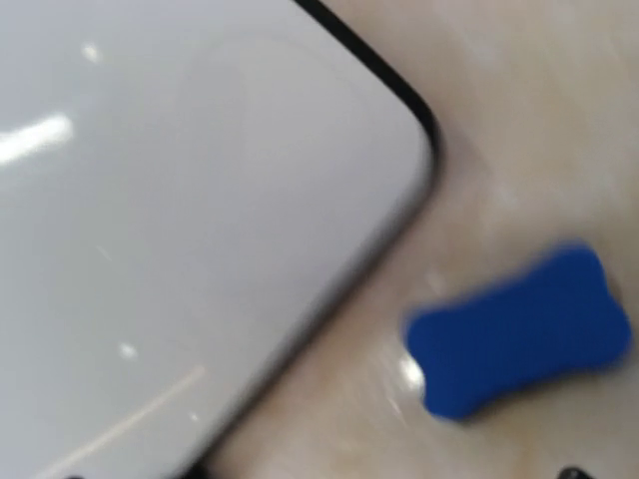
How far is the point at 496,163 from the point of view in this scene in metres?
0.200

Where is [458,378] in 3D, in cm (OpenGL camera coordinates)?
(4.7, -4.5, -15.9)

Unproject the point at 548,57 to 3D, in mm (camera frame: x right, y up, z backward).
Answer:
(103, 80, -204)

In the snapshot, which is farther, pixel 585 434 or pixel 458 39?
pixel 458 39

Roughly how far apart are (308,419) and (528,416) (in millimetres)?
86

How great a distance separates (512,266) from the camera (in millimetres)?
183

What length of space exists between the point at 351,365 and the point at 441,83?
13.3cm

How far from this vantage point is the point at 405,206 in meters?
0.212

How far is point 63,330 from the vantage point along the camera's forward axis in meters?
0.195

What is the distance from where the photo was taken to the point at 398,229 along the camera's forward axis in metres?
0.211

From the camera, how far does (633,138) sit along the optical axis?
17.6 centimetres

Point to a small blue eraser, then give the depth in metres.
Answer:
(519,333), 0.155 metres

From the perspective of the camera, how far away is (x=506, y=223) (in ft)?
0.624

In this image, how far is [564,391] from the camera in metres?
0.160

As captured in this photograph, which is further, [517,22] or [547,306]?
[517,22]

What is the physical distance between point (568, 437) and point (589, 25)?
172 millimetres

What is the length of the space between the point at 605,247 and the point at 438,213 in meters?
0.067
